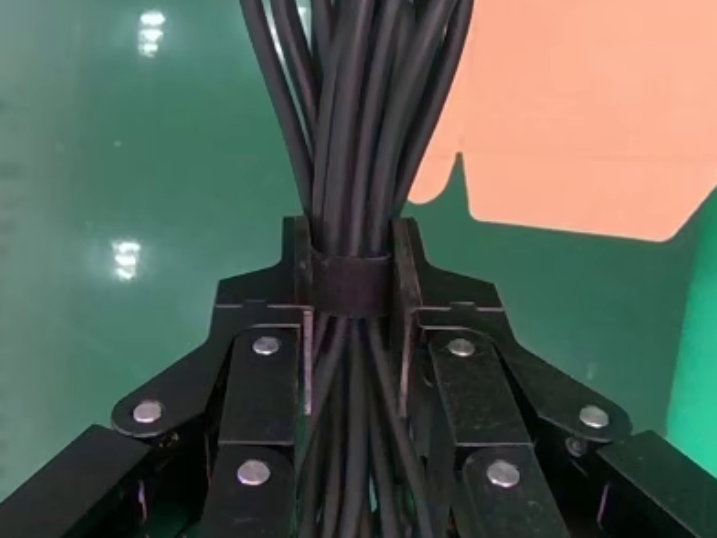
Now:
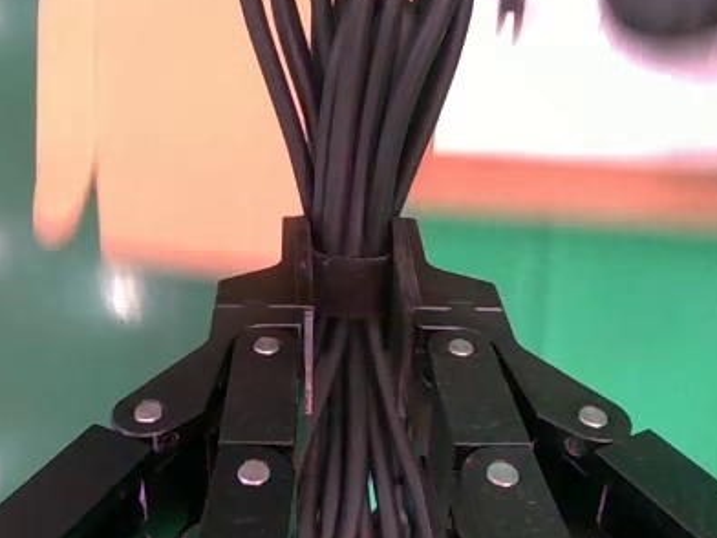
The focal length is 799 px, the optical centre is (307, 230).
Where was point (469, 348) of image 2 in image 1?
on the gripper
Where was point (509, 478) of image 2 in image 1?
on the gripper
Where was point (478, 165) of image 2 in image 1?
out of view
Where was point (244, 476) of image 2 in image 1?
on the gripper
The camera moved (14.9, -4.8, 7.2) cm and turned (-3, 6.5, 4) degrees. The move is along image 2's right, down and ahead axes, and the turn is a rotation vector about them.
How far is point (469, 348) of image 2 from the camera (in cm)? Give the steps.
In image 1: it moves with the camera, so can't triangulate
Estimated depth: about 12.2 cm
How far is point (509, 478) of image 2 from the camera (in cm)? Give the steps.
In image 1: it moves with the camera, so can't triangulate
Estimated depth: about 9.3 cm
